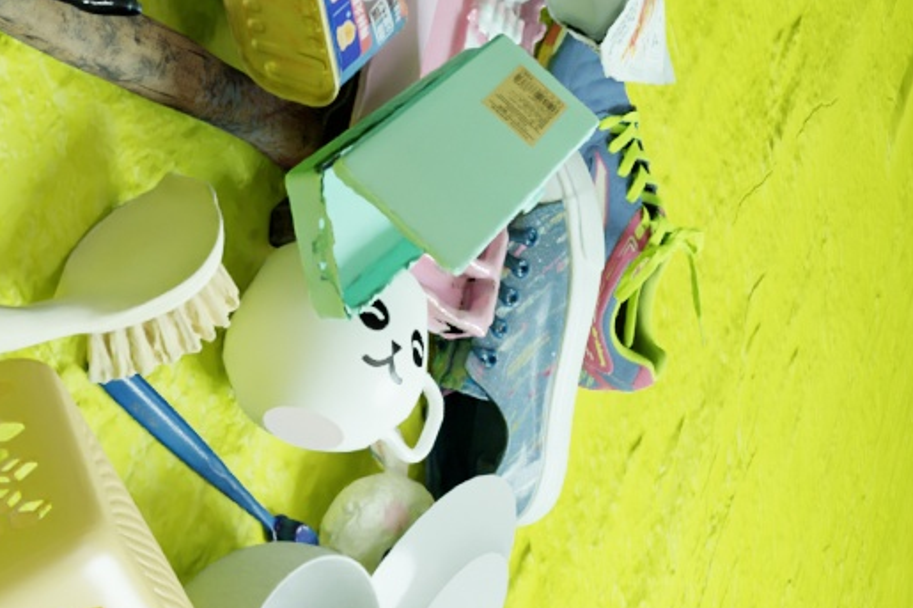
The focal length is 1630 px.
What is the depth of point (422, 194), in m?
0.670
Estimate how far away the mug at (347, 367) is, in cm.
73.2
